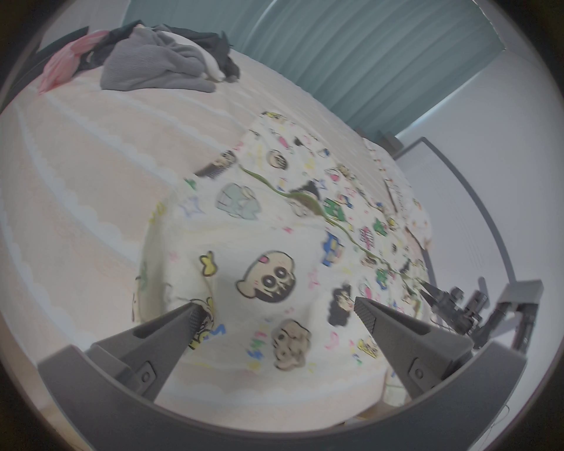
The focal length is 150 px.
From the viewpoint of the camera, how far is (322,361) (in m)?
0.119

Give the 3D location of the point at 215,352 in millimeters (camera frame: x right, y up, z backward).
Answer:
(-46, -90, -83)

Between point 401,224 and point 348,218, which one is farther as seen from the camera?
point 401,224

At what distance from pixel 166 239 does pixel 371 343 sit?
0.278 meters

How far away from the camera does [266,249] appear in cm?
14.8

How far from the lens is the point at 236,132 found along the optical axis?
20.1 cm

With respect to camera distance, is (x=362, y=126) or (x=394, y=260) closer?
(x=394, y=260)

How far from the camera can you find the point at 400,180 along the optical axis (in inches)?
24.47

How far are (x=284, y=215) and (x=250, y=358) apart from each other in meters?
0.149

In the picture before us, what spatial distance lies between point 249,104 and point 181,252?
33.1 centimetres

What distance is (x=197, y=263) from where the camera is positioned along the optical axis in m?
0.107

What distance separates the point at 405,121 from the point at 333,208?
175.5cm

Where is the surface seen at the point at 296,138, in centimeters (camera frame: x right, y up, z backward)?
(3.1, 17.4, -27.8)

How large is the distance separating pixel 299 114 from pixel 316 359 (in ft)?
1.877

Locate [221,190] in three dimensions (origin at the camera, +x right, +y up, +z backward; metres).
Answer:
(-0.062, 0.036, -0.149)

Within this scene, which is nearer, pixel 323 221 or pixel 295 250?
pixel 295 250

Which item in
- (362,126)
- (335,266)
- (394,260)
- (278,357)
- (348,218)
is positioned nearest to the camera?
(278,357)

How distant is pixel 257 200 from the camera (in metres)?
0.169

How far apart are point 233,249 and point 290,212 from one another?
0.295 feet

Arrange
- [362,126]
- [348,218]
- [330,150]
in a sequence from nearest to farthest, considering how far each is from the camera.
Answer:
1. [348,218]
2. [330,150]
3. [362,126]

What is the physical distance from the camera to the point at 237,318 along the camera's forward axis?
0.334 ft

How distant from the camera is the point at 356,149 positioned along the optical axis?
0.652 meters

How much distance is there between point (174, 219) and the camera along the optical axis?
0.111 m
